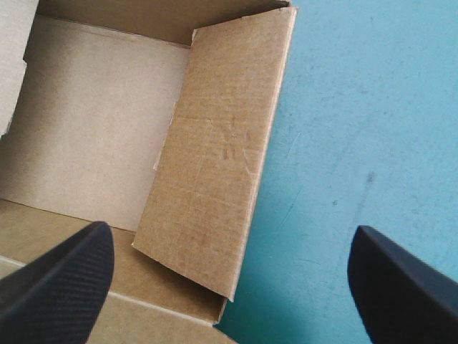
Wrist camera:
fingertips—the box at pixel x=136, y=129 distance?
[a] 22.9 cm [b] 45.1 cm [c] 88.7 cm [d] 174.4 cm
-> a
